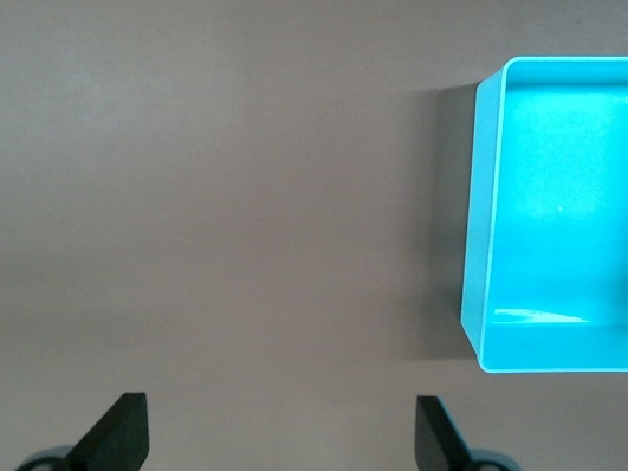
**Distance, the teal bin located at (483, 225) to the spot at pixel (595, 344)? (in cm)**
18.5 cm

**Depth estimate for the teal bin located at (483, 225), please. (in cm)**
44.6 cm

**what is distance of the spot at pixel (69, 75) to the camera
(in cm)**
46.9 cm

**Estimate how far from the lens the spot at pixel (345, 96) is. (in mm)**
469 mm

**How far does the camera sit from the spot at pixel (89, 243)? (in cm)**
50.8 cm

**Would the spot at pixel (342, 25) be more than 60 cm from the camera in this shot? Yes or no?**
No

